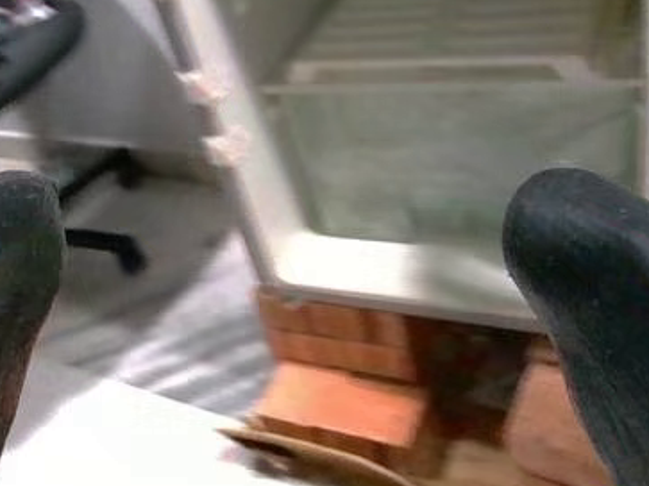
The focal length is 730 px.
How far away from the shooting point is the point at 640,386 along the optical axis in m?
0.079

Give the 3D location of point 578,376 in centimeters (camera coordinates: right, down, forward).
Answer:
(3.0, 1.6, 9.3)

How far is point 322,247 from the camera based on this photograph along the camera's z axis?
950mm

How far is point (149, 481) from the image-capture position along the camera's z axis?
1.037 metres

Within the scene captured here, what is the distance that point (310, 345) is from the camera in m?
1.012

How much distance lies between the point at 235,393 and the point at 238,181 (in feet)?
1.358

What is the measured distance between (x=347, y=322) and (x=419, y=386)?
0.130 meters

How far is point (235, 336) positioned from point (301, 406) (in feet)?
0.796

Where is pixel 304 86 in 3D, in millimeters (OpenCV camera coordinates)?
(-23, -178, 814)

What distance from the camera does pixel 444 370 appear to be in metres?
1.047

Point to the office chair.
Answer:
[38, 54]

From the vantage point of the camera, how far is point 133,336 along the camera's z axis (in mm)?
1251

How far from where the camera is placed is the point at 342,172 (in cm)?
88.9

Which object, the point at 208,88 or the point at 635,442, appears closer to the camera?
the point at 635,442

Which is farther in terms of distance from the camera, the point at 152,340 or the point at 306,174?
the point at 152,340

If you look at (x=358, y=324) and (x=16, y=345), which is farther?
(x=358, y=324)

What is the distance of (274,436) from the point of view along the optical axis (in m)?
0.975

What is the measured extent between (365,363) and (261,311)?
15.4cm
